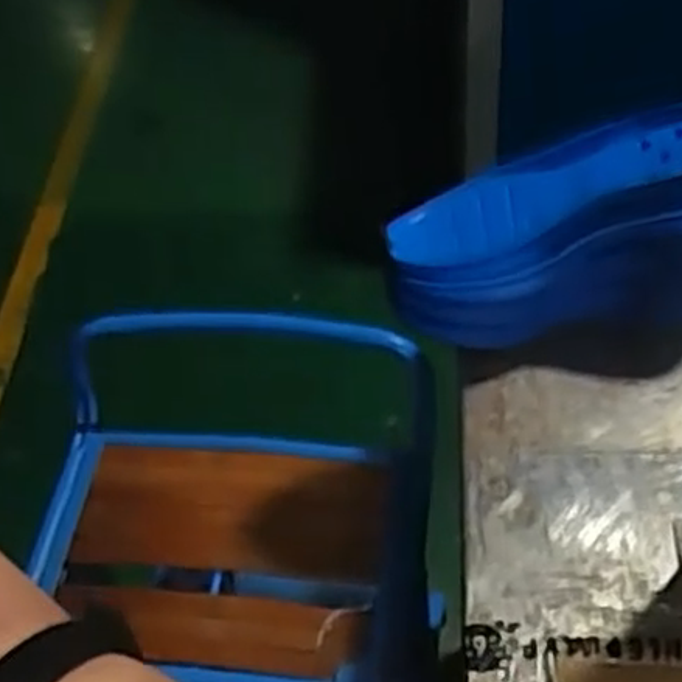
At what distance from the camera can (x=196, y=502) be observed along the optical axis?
1015mm

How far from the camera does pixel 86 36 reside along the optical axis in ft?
8.056

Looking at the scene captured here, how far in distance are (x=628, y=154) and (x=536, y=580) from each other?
315 mm

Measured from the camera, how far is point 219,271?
2.373 m

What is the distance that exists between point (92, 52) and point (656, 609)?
84.28 inches

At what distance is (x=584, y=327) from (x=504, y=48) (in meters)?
1.000

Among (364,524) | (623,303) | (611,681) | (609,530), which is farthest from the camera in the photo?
(364,524)

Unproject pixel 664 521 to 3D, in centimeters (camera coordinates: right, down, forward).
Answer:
(22.3, 12.5, 69.7)

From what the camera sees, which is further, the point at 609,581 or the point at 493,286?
the point at 493,286

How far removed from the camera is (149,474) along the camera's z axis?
104.1 centimetres

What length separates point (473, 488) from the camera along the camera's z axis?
0.720 meters

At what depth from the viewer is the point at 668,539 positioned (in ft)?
2.262

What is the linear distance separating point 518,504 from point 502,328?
155mm

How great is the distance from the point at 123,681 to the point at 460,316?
20.10 inches

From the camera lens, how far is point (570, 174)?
777mm

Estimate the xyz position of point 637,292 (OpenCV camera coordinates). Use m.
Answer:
(0.222, -0.035, 0.767)

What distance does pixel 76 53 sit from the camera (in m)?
2.577

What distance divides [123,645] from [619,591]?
17.03 inches

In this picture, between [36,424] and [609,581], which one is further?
[36,424]

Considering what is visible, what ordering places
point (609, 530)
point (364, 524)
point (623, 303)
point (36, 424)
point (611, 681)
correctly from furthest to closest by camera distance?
point (36, 424) → point (364, 524) → point (623, 303) → point (609, 530) → point (611, 681)

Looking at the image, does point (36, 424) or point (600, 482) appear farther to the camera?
point (36, 424)

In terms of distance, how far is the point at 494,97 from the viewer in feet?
5.945

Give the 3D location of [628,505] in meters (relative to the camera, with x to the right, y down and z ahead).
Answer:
(0.202, 0.116, 0.709)
